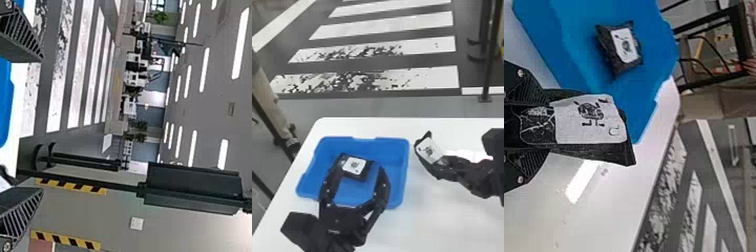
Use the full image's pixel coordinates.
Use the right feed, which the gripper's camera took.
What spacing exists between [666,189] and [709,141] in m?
2.183

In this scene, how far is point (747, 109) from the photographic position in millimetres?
1358

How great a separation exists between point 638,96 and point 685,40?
198.2 cm

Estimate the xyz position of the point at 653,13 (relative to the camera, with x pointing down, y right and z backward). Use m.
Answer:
(-0.230, 0.047, -0.463)

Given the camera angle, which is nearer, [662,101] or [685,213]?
[662,101]

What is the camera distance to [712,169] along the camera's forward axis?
13.225 ft

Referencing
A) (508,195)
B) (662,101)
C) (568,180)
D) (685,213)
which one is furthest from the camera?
(685,213)

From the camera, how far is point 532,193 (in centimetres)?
24.3

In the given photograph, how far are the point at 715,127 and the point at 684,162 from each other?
7.641 feet

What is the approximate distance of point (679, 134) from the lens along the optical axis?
289.1 centimetres

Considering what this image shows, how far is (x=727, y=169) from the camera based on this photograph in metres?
5.122

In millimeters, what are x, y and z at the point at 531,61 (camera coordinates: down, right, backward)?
(-77, -117, -266)

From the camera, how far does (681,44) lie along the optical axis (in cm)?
205.5

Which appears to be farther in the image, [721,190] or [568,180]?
[721,190]

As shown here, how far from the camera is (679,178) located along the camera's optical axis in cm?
267.0

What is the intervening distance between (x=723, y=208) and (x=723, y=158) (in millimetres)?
1153

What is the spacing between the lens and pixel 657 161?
51.9cm
